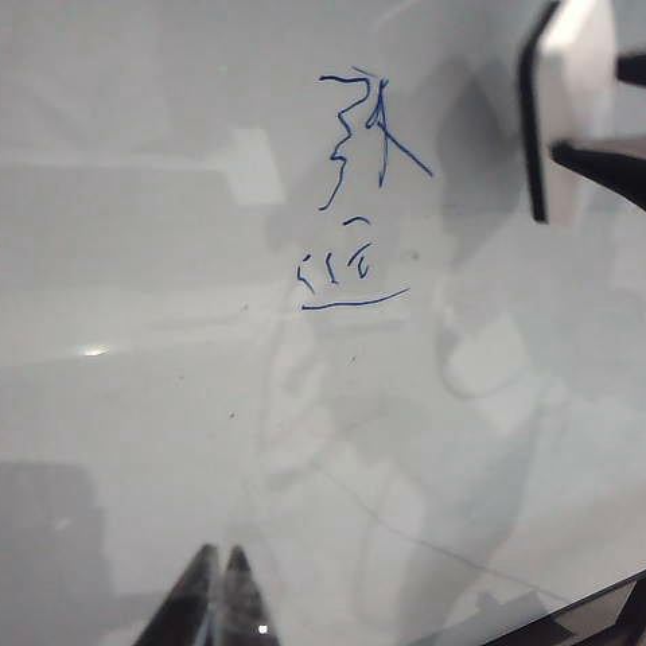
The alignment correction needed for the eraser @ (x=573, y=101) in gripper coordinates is 6.1 in right and 1.1 in up.
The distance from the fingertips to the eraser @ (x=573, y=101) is 12.0 in.
